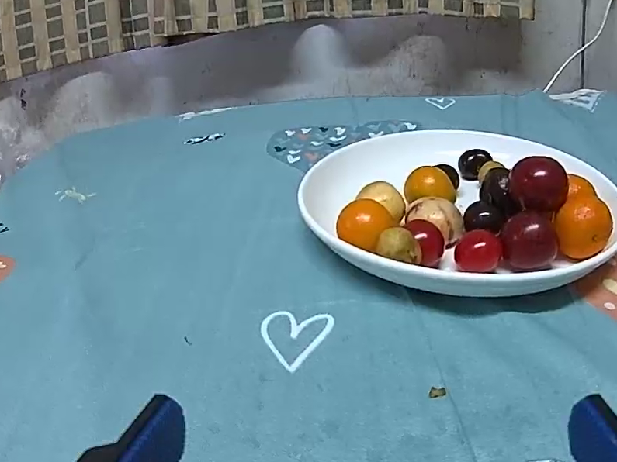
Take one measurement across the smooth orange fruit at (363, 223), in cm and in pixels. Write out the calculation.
Actual size ≈ 3.3 cm
Opposite edges: (348, 243), (379, 203)
Apparent size = sqrt((379 - 348)^2 + (243 - 203)^2) = 51 px
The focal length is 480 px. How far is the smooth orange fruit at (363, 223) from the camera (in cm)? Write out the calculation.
Depth = focal length * actual size / apparent size = 480 * 3.3 / 51 = 31.1 cm
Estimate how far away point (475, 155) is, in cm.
42.5
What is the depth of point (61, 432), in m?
0.204
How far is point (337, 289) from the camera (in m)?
0.309
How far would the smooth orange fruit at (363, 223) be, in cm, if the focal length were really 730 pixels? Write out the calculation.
Depth = focal length * actual size / apparent size = 730 * 3.3 / 51 = 47.2 cm
